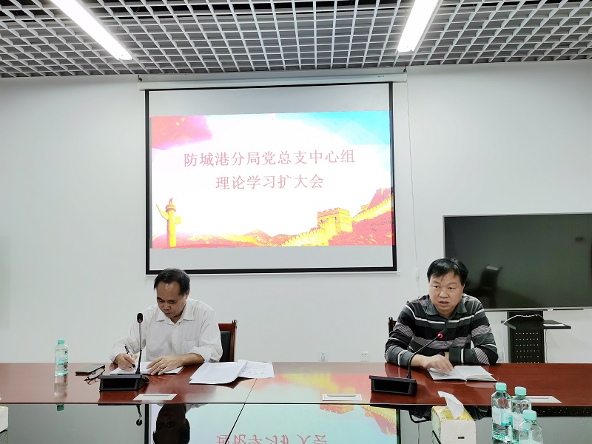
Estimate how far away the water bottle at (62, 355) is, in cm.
211.4
